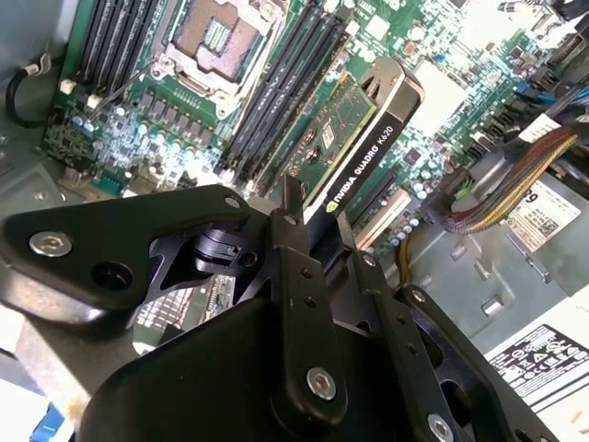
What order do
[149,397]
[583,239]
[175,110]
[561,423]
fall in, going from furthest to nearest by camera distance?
[561,423] → [175,110] → [583,239] → [149,397]

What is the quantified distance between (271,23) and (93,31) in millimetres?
129

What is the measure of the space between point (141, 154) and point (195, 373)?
28.7 cm

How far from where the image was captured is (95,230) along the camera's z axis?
0.073m

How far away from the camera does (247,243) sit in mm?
111

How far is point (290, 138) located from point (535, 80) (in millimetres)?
191

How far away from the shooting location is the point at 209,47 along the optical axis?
265mm

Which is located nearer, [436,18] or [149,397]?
[149,397]

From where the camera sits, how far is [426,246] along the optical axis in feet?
1.073

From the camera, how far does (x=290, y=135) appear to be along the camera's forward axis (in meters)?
0.301

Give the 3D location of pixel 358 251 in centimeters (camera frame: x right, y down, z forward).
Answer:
(2.3, 1.1, 13.2)

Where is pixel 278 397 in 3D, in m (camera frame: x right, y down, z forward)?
(-0.003, 0.030, 0.061)

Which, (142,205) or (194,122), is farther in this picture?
(194,122)

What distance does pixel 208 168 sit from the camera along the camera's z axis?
0.317 meters

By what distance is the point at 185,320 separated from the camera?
0.267m

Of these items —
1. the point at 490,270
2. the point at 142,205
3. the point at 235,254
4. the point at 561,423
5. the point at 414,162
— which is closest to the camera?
the point at 142,205

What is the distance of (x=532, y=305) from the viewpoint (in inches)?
8.58

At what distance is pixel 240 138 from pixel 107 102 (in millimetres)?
108

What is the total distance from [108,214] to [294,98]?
0.230 m

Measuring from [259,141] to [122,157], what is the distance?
0.121 meters

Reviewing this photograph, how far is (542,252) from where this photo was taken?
22.9 cm

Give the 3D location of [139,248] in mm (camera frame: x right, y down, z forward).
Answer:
(-32, 6, 75)

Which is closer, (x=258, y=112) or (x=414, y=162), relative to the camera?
(x=258, y=112)
